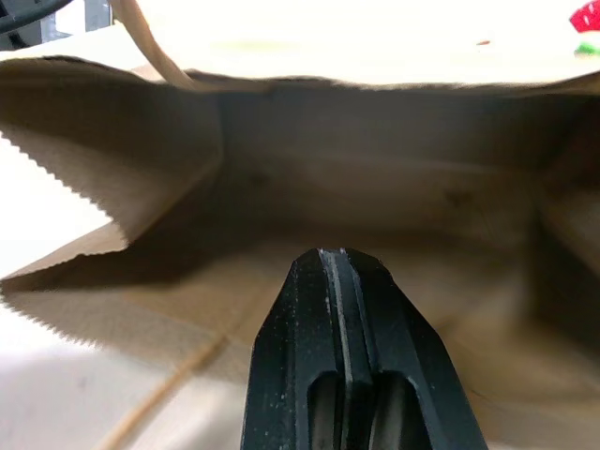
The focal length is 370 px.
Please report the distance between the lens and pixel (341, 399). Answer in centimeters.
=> 6.1
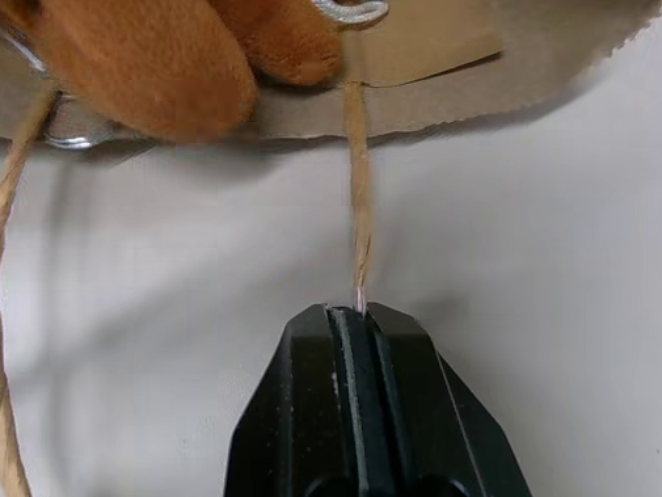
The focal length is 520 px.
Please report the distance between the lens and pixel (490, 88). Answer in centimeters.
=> 13.4
